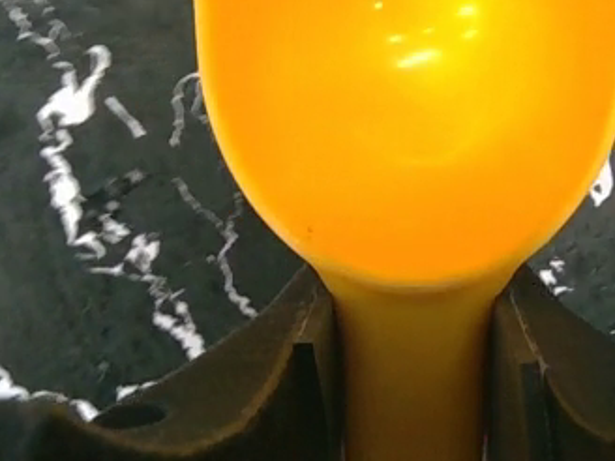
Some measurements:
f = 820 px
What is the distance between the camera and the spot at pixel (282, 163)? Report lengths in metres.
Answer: 0.111
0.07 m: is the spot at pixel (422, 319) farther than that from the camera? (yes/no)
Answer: yes
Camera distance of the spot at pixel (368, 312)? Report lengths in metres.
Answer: 0.114
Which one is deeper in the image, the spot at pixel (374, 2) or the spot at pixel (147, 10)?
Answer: spot at pixel (147, 10)
